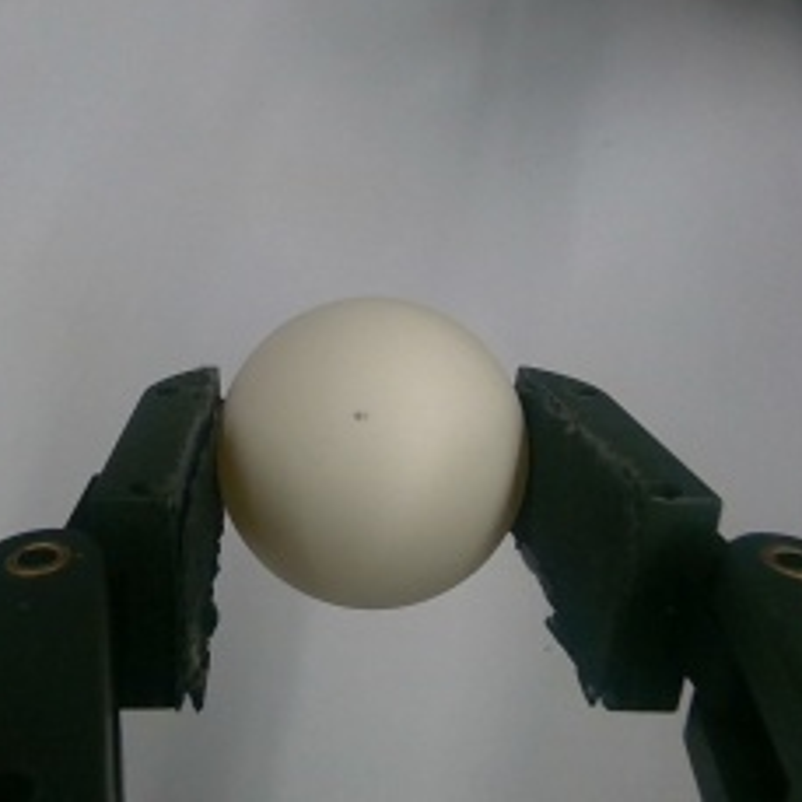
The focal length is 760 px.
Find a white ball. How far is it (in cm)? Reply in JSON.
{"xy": [369, 446], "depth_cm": 7.2}
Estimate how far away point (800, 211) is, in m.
0.27
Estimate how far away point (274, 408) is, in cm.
7.7
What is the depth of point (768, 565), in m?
0.06
